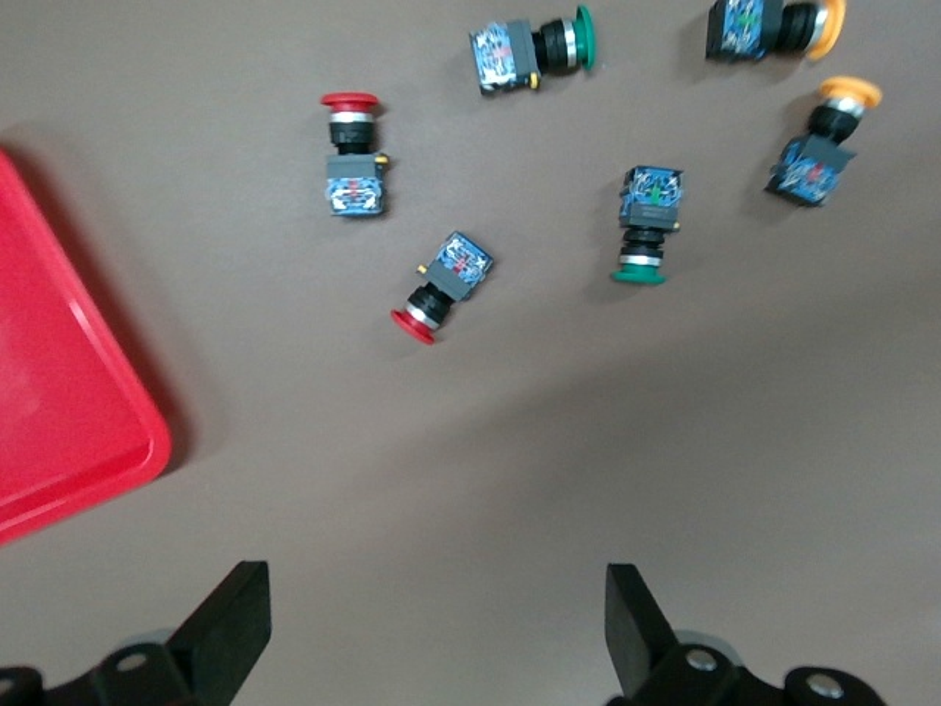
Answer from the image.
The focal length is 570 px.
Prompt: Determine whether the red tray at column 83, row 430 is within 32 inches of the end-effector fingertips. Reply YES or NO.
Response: YES

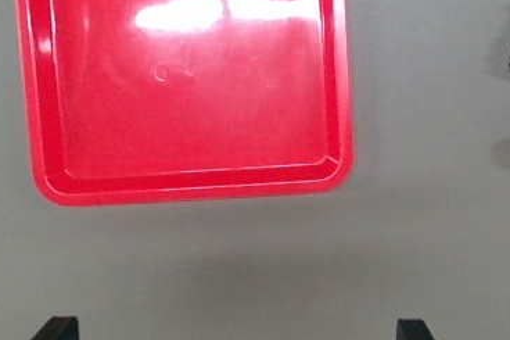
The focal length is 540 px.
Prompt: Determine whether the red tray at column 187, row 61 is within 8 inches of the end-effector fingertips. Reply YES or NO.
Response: NO

